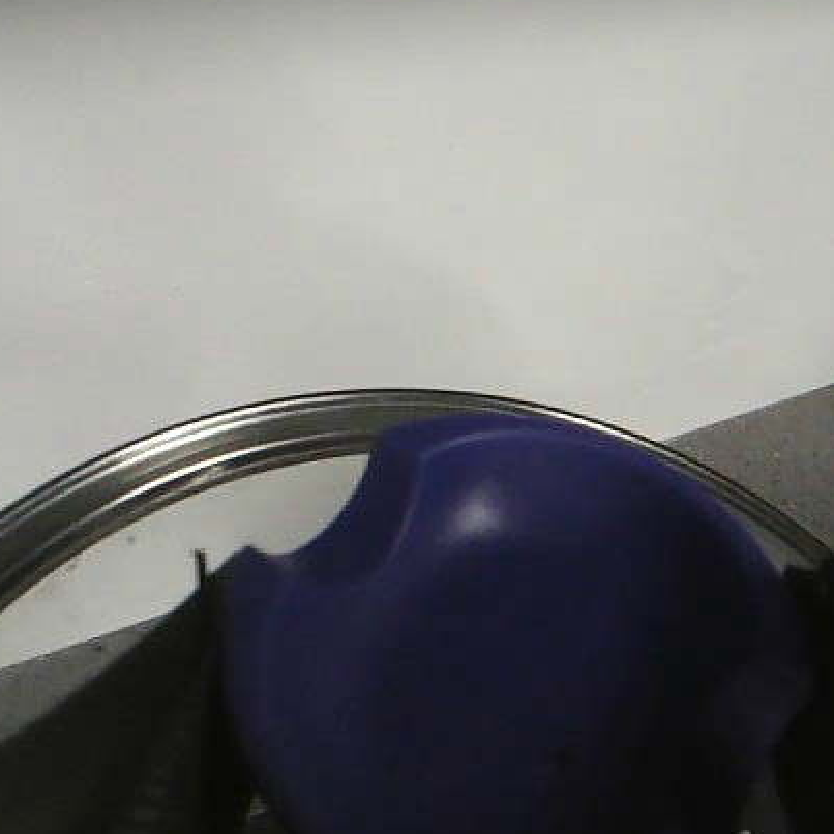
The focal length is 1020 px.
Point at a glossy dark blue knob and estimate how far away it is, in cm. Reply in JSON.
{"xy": [528, 667], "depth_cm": 10.7}
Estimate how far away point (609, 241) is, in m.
0.433
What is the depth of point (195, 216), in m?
0.328
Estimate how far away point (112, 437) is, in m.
0.357
